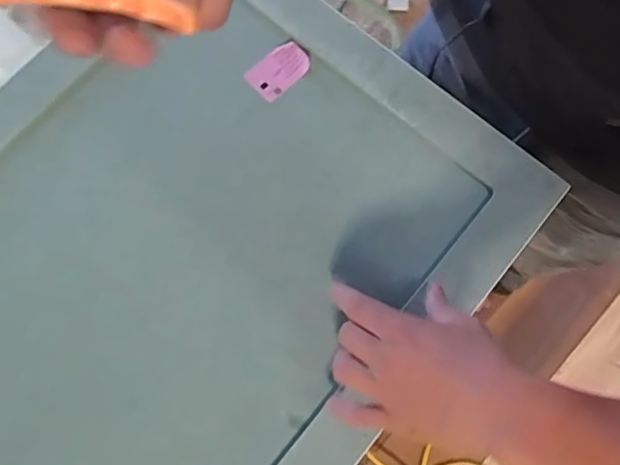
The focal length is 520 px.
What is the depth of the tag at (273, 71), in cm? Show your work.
Edge pixels: (255, 90), (304, 49)
Real size ≈ 6.2 cm
Apparent size = √((304 - 255)² + (90 - 49)²) = 64 px
Depth = focal length × real size / apparent size = 520 × 6.2 / 64 = 50.4 cm
